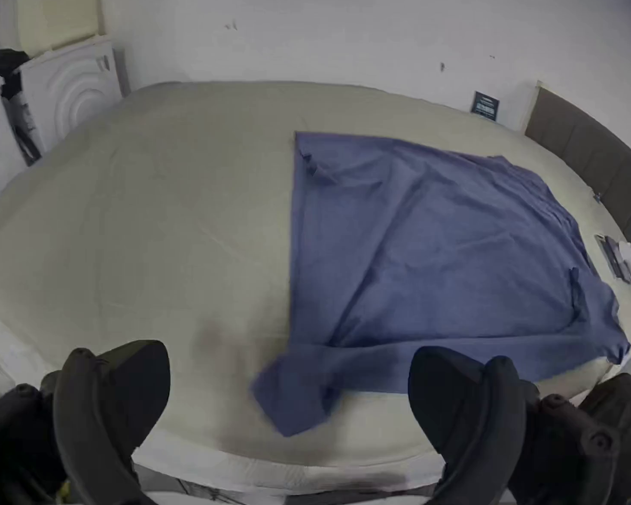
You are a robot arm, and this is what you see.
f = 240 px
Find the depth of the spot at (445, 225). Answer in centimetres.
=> 30.2 cm or so.
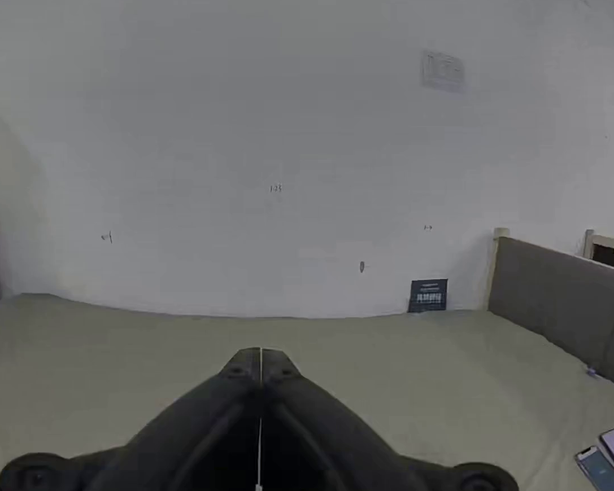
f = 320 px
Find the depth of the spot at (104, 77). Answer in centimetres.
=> 91.5 cm or so.
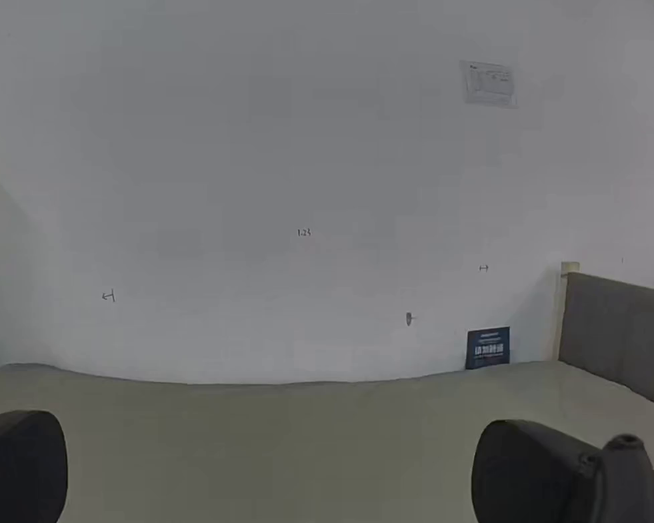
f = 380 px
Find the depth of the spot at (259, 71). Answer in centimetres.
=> 105.8 cm or so.
